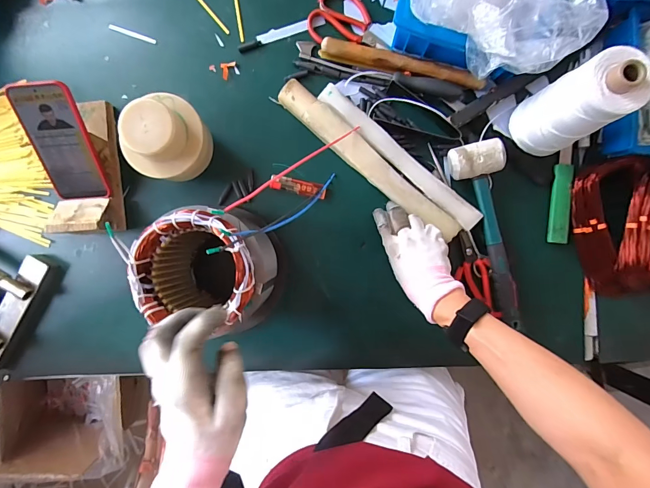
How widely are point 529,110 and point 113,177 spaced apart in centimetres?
61.9

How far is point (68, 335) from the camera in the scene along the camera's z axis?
58.0cm

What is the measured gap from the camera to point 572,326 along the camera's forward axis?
0.544 metres

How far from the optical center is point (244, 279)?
0.382m

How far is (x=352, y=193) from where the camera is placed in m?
0.550

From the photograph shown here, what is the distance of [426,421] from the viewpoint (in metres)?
0.449

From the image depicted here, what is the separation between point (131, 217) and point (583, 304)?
0.717 meters

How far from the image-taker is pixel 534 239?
53.7 centimetres

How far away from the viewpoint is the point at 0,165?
0.549 m

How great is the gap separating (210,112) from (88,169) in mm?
195

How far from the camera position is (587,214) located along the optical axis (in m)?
0.509

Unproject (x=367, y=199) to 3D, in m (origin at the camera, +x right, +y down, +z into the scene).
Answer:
(0.065, -0.068, 0.548)

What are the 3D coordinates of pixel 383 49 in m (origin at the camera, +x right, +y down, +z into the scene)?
(0.086, -0.290, 0.528)

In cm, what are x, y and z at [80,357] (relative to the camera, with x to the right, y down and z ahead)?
(-42.4, 19.6, 59.9)

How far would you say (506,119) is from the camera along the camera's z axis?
529mm

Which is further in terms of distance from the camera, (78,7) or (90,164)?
(78,7)

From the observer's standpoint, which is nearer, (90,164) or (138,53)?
(90,164)

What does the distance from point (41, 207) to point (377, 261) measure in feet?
1.777

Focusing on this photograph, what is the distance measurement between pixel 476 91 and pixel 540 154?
5.17 inches

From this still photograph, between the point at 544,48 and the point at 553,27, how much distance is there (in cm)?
4.2

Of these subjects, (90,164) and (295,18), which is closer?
(90,164)
